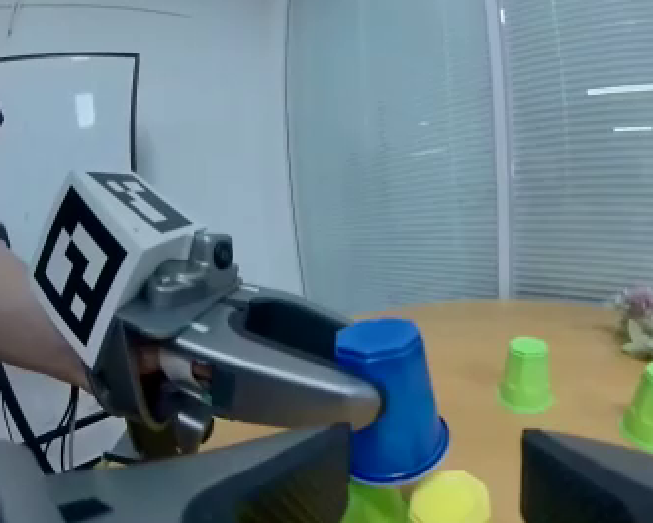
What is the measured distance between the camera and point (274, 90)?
60.31 inches

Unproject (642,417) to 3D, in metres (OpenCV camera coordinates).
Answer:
(0.294, 0.158, 0.159)

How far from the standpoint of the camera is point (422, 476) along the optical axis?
13.6 cm

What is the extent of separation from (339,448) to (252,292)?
129mm

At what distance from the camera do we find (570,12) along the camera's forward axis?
46.6 centimetres

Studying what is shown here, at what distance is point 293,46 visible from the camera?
1.422 metres

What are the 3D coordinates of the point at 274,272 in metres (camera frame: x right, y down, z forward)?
(-0.271, 0.055, 1.607)

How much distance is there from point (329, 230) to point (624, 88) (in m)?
1.177

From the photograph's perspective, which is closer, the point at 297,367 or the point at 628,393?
the point at 297,367

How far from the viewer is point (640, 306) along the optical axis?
303 millimetres

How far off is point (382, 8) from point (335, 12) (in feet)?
1.003

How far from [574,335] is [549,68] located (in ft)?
2.230

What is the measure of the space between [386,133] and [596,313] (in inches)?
34.59

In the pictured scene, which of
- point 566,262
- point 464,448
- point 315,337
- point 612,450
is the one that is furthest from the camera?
point 566,262

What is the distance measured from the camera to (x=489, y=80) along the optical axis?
0.679m

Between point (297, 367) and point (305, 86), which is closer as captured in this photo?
point (297, 367)

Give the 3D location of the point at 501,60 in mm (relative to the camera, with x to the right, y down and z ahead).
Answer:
(427, -566, 632)

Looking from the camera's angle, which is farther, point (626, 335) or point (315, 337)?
point (626, 335)

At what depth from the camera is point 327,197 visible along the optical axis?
1335 millimetres

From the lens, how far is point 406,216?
3.260ft

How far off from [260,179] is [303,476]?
1.577m

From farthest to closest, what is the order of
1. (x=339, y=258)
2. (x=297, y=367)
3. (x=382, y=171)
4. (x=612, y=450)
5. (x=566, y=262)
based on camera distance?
(x=339, y=258) > (x=382, y=171) > (x=566, y=262) > (x=297, y=367) > (x=612, y=450)

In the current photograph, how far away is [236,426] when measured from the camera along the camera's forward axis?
37.2cm
